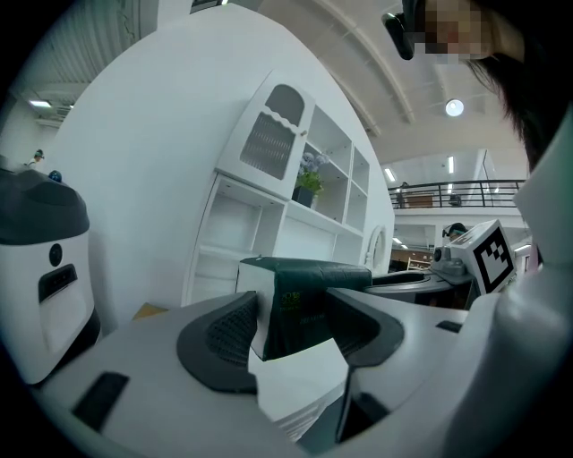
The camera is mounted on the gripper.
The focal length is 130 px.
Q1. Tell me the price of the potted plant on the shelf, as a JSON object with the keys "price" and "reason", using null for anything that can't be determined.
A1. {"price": null, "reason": "The photo doesn't show what the plant cost."}

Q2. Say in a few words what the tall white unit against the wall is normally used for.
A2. Storing and displaying things

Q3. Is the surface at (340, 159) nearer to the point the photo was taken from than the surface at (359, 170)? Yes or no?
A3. yes

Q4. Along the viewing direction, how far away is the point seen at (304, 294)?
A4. The camera is 102 mm from the point seen at (304, 294).

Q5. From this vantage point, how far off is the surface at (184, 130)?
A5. It's roughly 445 mm from the lens.

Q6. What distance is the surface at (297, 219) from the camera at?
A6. Roughly 848 mm from the viewpoint.

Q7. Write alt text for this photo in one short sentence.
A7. A fisheye view of a gripper holding a dark green and white box in front of a white shelving unit in a large indoor space.

